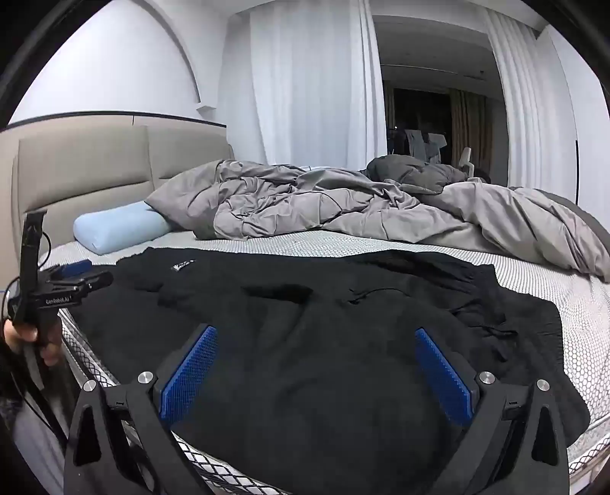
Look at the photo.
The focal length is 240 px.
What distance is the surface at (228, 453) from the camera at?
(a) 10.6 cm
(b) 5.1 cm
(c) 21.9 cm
a
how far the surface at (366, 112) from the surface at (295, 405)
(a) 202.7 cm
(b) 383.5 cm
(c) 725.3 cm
a
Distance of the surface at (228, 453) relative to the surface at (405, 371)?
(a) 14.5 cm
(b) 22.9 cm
a
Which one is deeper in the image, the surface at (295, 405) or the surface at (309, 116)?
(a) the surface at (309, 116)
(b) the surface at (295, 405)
a
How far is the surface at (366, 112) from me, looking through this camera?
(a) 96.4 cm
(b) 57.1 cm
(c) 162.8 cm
c
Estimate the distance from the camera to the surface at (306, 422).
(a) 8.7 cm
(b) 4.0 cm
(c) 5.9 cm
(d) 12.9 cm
d
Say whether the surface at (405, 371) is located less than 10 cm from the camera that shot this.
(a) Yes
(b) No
b
